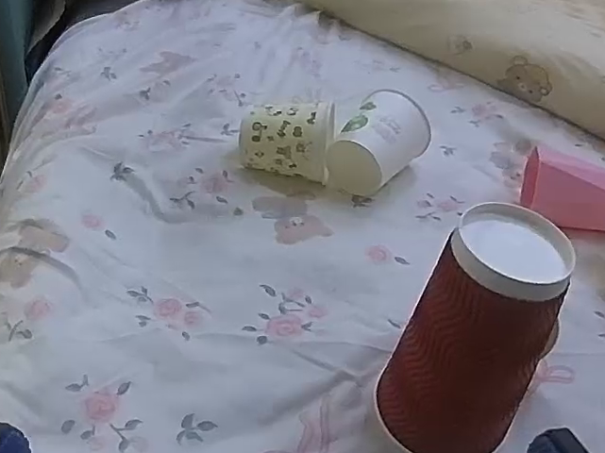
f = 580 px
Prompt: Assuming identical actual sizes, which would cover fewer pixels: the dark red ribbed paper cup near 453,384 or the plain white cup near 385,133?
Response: the plain white cup

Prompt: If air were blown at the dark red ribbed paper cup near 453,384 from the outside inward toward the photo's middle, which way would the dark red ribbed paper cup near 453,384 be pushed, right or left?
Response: left

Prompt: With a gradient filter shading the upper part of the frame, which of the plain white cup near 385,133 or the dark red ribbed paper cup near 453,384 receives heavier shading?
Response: the plain white cup

